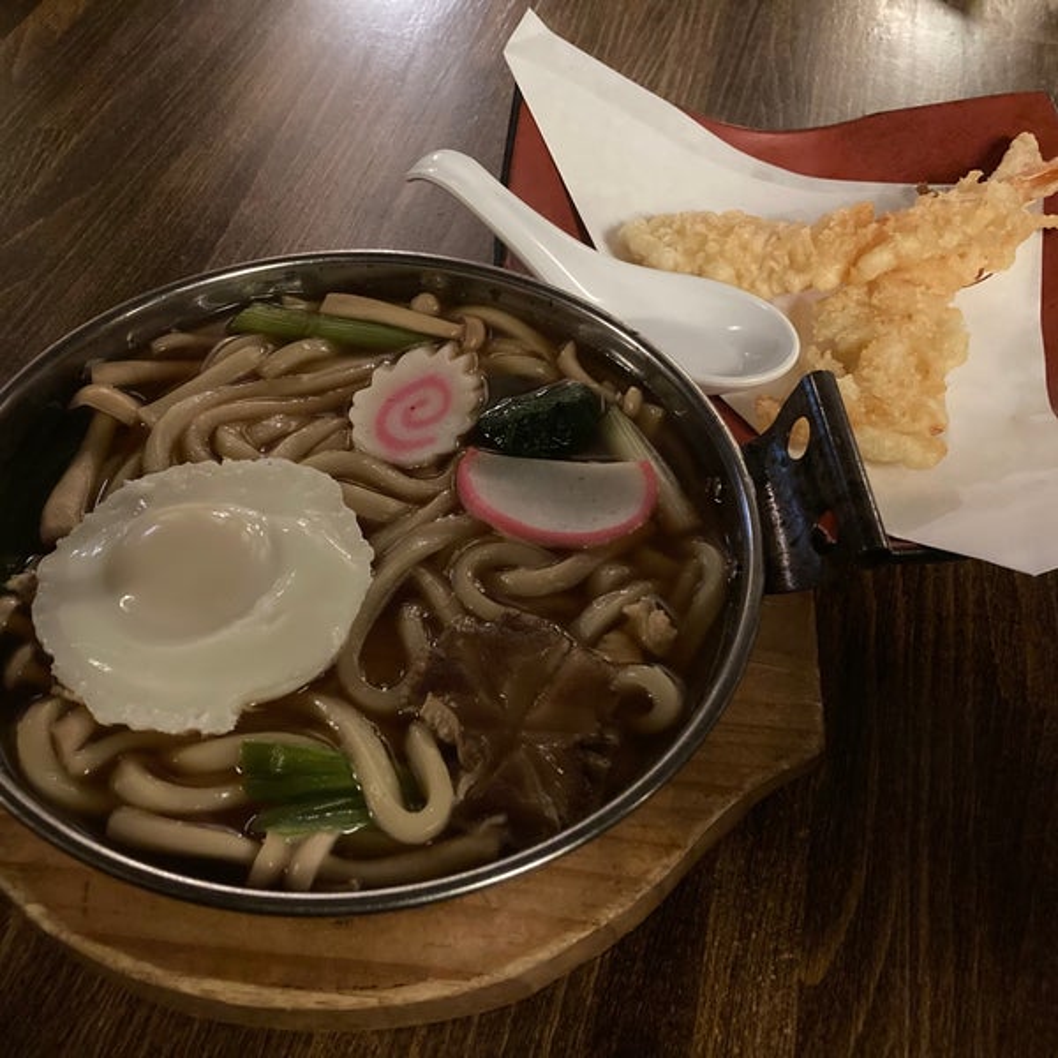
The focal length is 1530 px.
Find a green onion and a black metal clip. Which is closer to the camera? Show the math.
Green onion: pixel (320, 327), depth ≈ 44.6 cm
Black metal clip: pixel (813, 491), depth ≈ 37.8 cm
Depths: 37.8 < 44.6
Closer to the camera: black metal clip
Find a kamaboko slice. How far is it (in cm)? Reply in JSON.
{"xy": [556, 496], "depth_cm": 41.5}
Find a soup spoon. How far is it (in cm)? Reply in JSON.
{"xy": [626, 288], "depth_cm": 50.4}
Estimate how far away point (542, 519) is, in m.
0.410
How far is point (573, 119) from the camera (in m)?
0.561
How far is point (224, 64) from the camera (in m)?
0.644
